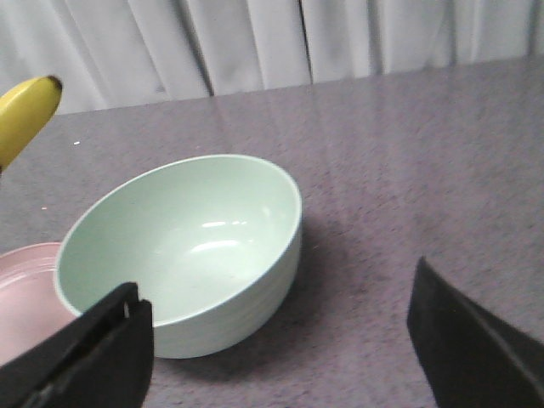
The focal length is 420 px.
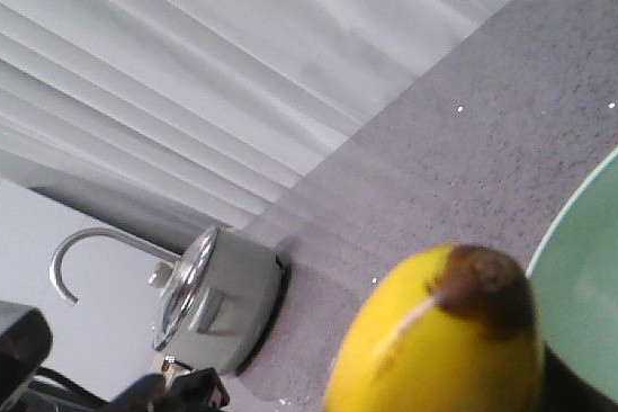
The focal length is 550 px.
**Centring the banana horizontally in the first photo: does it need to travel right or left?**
Right.

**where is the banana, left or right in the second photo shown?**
Right.

